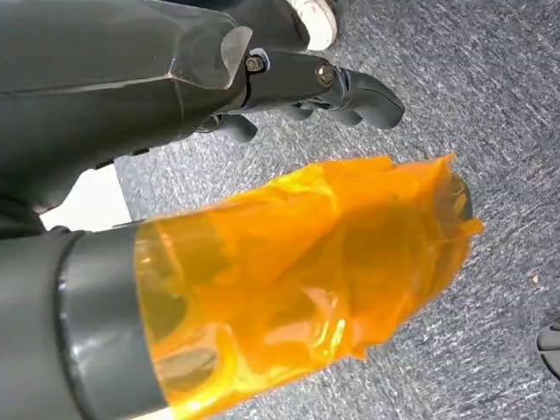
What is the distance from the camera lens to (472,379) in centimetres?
55.3

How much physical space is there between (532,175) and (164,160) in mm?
1082

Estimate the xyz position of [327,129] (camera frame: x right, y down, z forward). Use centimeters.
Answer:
(9.6, -16.2, 74.8)

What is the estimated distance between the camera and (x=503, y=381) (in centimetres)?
52.1

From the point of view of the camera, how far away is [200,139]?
1104 mm

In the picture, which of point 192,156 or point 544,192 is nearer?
point 544,192

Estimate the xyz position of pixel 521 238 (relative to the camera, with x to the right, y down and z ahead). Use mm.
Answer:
(334, 39, 497)

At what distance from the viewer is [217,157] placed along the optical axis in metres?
1.037

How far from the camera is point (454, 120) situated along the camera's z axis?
22.10 inches

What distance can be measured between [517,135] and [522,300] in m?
0.231

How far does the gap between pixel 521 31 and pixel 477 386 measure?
51.8cm

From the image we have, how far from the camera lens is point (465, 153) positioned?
1.806ft

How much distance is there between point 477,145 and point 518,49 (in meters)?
0.138

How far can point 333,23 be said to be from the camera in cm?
69.4

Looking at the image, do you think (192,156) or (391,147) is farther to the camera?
(192,156)

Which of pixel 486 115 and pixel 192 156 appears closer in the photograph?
pixel 486 115

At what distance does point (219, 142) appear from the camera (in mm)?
1032

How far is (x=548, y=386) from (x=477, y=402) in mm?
108

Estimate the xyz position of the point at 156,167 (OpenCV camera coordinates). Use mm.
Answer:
(-426, -147, 1323)

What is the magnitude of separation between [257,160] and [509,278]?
1.945 ft

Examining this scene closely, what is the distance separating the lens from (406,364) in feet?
2.081
